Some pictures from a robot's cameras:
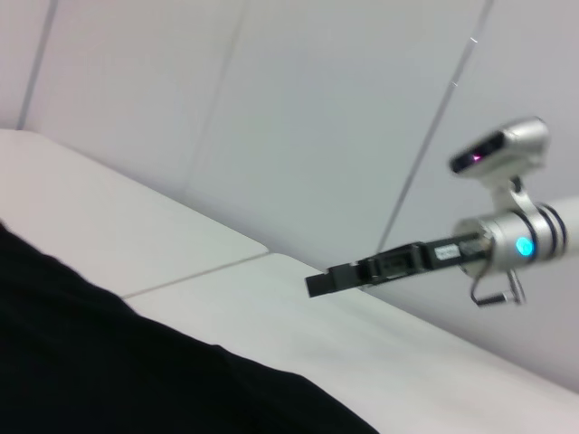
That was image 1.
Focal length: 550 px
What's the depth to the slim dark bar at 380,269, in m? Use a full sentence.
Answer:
The camera is separated from the slim dark bar at 380,269 by 0.553 meters.
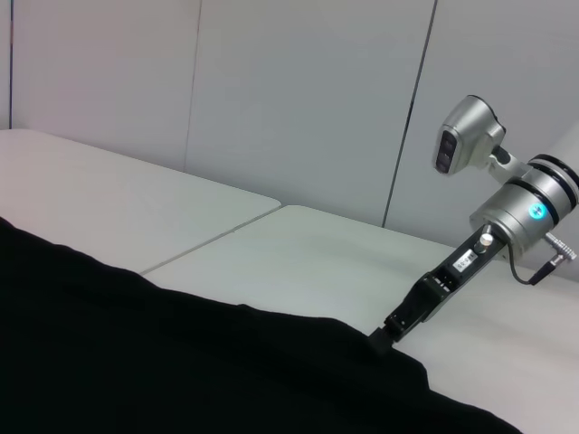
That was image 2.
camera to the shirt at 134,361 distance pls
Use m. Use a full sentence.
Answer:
The camera sees the shirt at 134,361 at a depth of 0.427 meters.
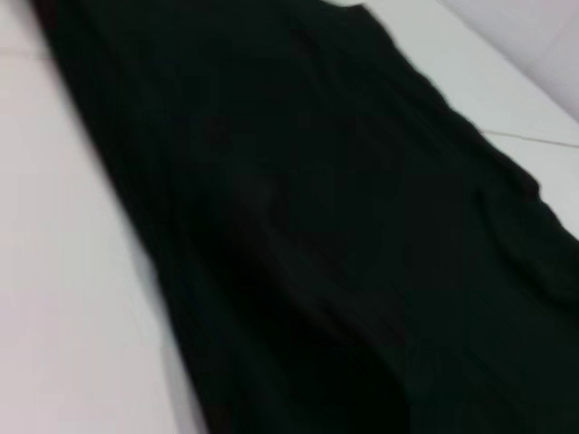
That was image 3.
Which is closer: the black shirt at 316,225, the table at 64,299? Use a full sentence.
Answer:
The black shirt at 316,225 and the table at 64,299 differ in depth, and the closer of them is the table.
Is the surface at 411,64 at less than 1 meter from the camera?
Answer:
Yes
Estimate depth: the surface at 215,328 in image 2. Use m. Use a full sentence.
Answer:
The range from the camera to the surface at 215,328 in image 2 is 0.481 meters.
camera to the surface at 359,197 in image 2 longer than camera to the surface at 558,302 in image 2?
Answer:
Yes
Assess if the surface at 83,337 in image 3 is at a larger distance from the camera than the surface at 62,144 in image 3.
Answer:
No
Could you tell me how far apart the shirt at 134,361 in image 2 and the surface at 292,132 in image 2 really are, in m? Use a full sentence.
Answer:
As the crow flies, the shirt at 134,361 in image 2 to the surface at 292,132 in image 2 is 0.583 meters.
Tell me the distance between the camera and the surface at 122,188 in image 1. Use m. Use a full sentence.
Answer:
The distance from the camera to the surface at 122,188 in image 1 comes out to 0.982 meters.
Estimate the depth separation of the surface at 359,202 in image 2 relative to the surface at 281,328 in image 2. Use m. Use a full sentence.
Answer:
The difference in camera distance, the surface at 359,202 in image 2 minus the surface at 281,328 in image 2, is 0.427 meters.
